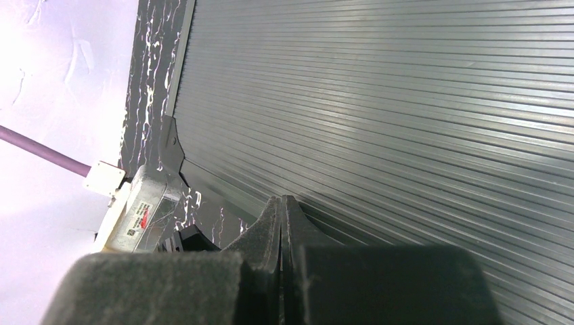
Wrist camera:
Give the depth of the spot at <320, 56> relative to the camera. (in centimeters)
14.1 centimeters, roughly.

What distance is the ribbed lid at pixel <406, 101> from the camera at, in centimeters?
About 10.8 centimeters from the camera.

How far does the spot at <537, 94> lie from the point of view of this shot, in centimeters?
About 8.1 centimeters.

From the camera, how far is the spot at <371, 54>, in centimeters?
Looks like 12.1 centimeters.

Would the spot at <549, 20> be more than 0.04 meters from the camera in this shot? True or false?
true

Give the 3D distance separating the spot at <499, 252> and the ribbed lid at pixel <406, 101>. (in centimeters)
Looks like 5.7 centimeters.

